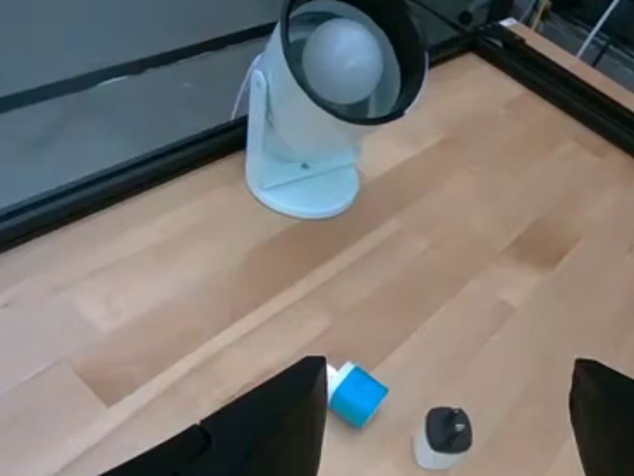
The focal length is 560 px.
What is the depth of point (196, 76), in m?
2.040
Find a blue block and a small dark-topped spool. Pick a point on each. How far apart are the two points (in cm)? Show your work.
Blue block: at (358, 396), depth ~ 36.2 cm
Small dark-topped spool: at (444, 433), depth ~ 35.3 cm
Difference in the image plane ~ 5.9 cm
Depth difference = 36.2 - 35.3 = 0.9 cm
Total distance = sqrt(difference in the image plane**2 + depth difference**2) = sqrt(5.9**2 + 0.9**2) = 6.0 cm
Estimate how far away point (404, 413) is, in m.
0.399
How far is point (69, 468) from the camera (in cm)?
31.3
